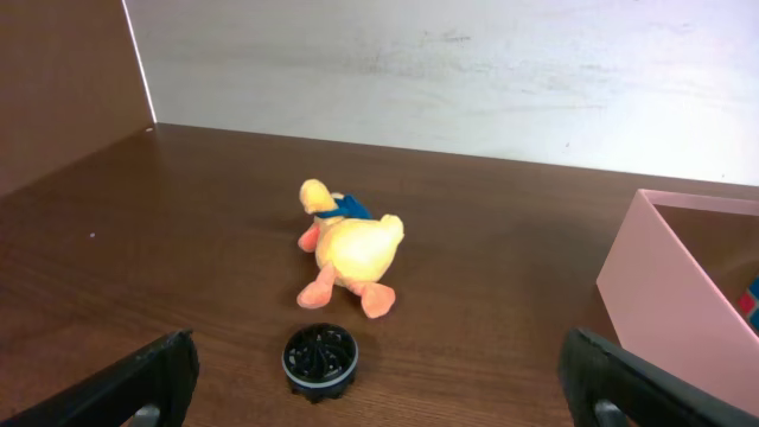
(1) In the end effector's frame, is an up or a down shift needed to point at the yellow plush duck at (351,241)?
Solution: Down.
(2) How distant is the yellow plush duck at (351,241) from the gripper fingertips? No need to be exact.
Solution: 23 cm.
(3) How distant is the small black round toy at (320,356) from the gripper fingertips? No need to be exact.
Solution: 18 cm.
